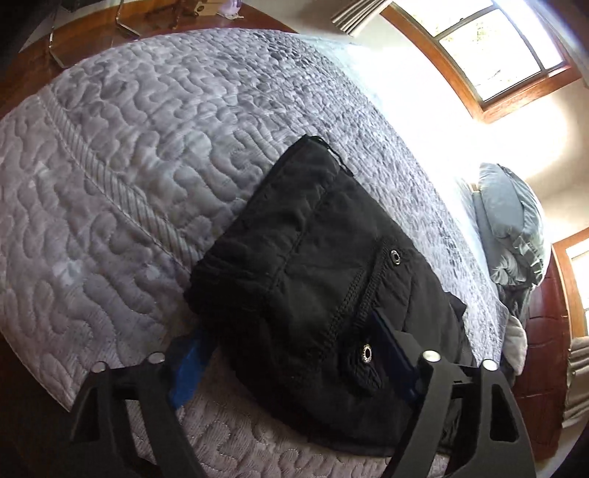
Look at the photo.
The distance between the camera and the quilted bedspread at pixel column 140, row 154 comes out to 12 cm.
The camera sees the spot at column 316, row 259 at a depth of 12 cm.
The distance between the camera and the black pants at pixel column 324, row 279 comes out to 12 cm.
